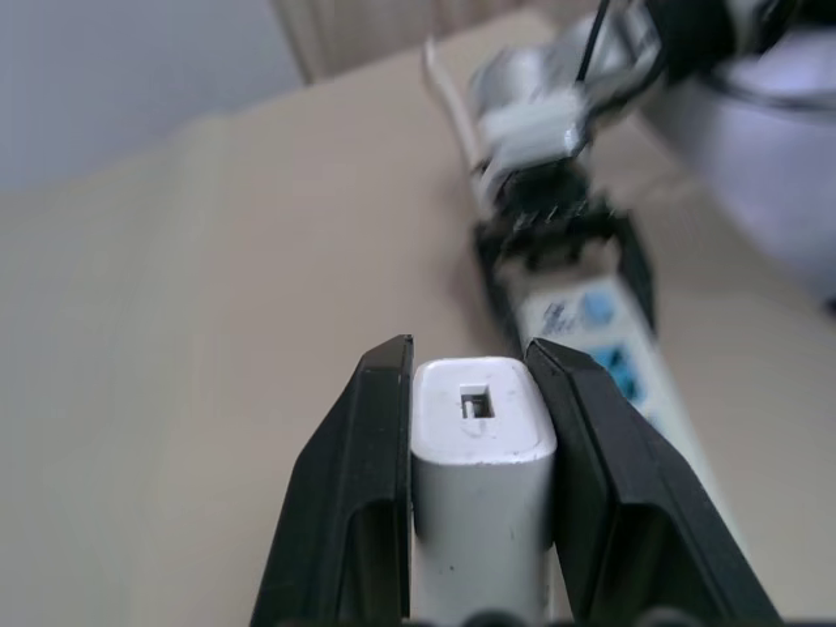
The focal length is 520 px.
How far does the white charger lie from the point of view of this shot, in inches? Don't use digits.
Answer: Three inches.
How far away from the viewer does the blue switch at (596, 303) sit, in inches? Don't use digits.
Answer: Ten inches.
